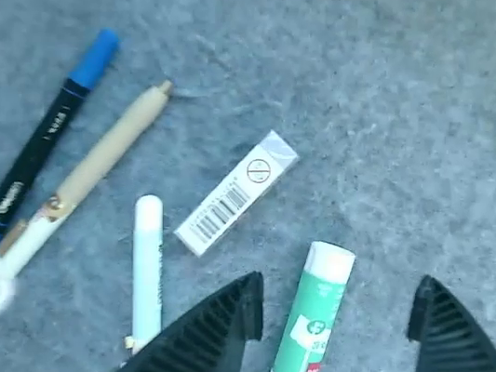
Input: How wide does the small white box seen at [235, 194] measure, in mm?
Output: Roughly 16 mm.
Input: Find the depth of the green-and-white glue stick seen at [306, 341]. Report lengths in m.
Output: Roughly 0.175 m.
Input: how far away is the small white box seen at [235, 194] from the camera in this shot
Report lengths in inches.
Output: Roughly 6.9 in.
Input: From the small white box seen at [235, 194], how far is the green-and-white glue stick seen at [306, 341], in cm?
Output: Roughly 6.8 cm.
